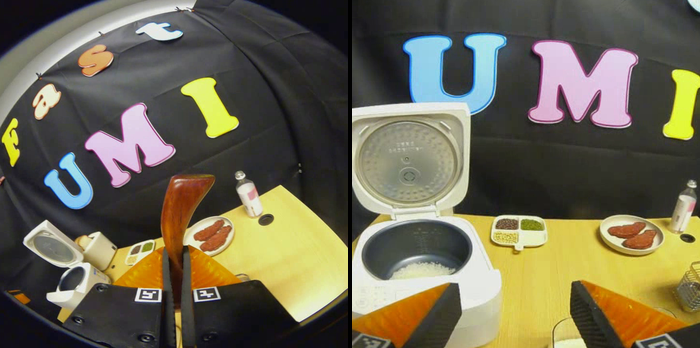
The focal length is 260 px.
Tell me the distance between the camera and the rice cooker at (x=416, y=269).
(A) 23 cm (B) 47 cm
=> (B) 47 cm
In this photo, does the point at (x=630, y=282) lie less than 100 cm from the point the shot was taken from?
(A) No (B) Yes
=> (B) Yes
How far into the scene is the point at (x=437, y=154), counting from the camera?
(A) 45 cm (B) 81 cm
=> (A) 45 cm
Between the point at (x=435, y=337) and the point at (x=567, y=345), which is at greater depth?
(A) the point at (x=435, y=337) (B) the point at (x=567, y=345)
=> (B) the point at (x=567, y=345)
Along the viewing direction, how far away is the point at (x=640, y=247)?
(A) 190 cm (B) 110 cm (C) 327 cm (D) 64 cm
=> (D) 64 cm
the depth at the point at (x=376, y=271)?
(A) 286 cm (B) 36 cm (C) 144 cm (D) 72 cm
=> (B) 36 cm
